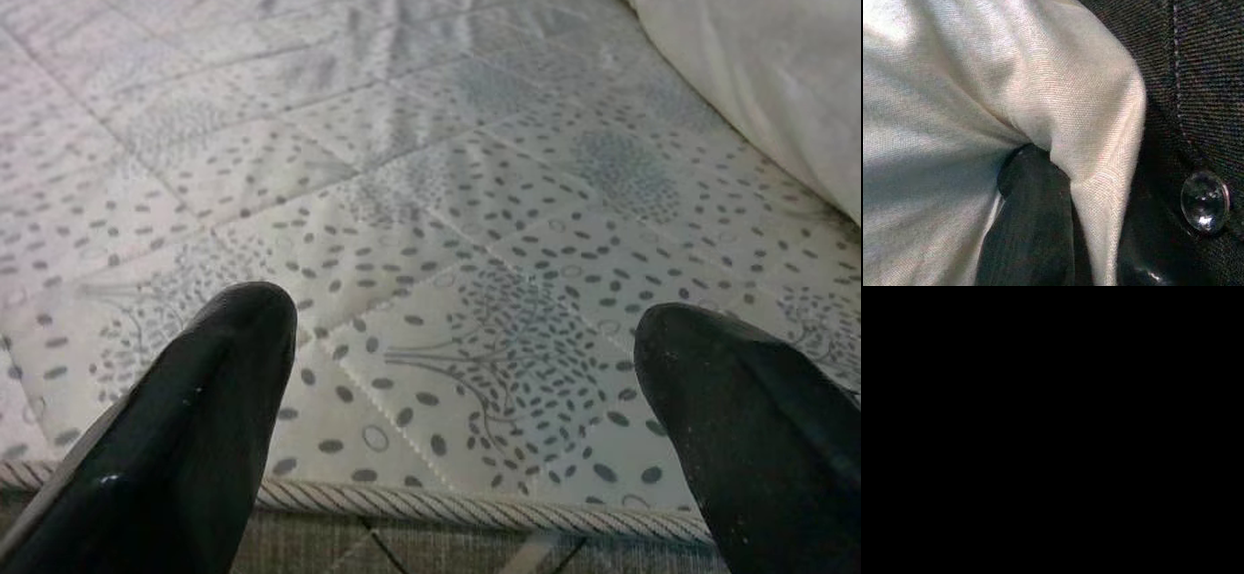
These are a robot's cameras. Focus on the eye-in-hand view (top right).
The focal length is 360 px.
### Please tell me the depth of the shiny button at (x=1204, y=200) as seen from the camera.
0.076 meters

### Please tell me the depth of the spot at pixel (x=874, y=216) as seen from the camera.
0.072 meters

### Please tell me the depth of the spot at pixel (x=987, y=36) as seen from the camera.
0.075 meters

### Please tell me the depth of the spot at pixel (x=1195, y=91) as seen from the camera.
0.071 meters

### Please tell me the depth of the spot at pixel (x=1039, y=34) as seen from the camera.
0.072 meters

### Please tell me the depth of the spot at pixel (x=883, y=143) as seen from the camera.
0.071 meters

